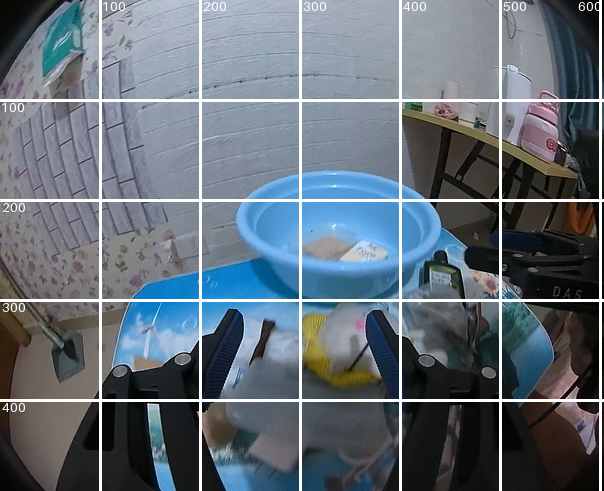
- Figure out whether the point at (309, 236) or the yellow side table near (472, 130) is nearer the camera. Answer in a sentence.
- The point at (309, 236) sits closer.
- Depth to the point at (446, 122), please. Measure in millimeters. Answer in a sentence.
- It's 519 millimetres away.
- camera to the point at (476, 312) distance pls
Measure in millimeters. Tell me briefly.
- Looks like 193 millimetres.
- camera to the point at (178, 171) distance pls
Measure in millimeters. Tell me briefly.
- Roughly 607 millimetres from the viewpoint.
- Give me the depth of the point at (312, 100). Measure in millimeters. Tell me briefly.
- About 603 millimetres from the camera.
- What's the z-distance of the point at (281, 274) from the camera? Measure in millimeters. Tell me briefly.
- Approximately 269 millimetres.
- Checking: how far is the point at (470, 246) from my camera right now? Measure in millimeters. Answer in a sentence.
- It's roughly 136 millimetres from the lens.
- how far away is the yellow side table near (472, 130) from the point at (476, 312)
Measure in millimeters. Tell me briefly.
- roughly 540 millimetres
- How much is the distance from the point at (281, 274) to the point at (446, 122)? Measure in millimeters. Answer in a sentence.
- My estimate is 664 millimetres.
